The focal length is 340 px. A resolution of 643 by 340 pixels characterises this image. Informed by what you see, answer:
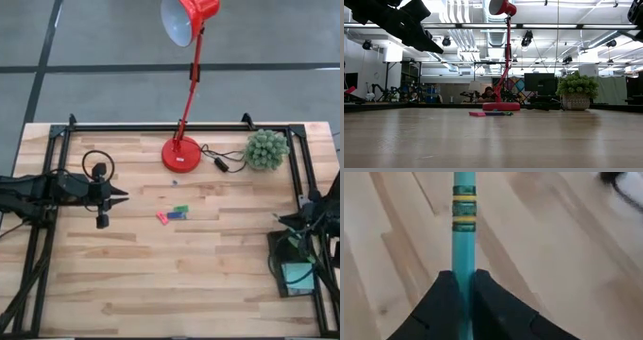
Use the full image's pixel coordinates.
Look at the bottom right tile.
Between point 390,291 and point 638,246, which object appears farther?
point 638,246

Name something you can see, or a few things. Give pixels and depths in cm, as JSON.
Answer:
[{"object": "teal pencil", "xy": [463, 215], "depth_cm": 10.2}]

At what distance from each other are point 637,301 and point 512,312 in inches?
10.04

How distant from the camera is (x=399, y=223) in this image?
0.320 meters

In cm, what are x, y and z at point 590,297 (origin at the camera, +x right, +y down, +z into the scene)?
(7.9, 3.4, 30.3)

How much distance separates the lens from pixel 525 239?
1.072 feet

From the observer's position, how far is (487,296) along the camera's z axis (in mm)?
88

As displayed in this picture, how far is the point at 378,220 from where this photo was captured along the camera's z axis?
1.046ft

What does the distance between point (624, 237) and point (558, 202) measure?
69mm

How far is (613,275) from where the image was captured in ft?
1.040

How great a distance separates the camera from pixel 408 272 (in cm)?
29.4

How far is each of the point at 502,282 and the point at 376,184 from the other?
16.9 cm

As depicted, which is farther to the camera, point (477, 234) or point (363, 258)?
point (477, 234)

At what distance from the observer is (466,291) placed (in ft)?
0.328

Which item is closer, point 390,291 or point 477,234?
point 390,291

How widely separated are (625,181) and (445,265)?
0.218m

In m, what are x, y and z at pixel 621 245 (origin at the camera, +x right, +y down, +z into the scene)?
(0.117, -0.011, 0.335)

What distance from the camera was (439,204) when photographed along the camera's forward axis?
1.106 ft
